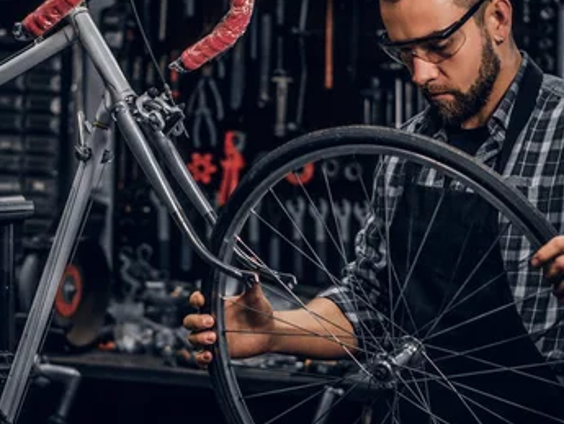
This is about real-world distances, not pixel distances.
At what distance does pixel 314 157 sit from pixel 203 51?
1.61 feet

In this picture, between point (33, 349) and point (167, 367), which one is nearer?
point (33, 349)

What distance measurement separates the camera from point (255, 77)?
5967mm

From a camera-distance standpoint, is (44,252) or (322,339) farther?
(44,252)

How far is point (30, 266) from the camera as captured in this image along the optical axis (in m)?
5.42

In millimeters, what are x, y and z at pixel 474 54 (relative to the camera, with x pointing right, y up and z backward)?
(368, 300, -3063)

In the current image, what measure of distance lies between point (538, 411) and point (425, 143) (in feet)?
2.22

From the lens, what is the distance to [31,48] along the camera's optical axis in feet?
10.9

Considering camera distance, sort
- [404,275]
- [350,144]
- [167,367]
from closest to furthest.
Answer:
1. [350,144]
2. [404,275]
3. [167,367]

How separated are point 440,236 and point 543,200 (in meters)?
0.25

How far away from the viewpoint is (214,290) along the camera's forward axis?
10.1ft

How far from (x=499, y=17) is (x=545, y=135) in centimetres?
24

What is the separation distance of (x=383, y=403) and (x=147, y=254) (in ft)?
9.26

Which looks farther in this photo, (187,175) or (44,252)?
(44,252)

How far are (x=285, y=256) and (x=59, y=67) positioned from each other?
1.09 meters

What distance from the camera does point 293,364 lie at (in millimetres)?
5416

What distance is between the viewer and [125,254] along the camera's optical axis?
6.10m

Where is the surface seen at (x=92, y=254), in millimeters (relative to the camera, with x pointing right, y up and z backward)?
(-663, -149, -5591)

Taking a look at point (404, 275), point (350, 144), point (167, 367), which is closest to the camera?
point (350, 144)

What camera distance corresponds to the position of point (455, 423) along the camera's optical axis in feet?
10.6

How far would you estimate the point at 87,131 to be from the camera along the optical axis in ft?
11.0

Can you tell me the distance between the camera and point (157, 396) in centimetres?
607

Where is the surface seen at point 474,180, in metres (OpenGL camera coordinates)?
(0.32, 0.05, -2.68)
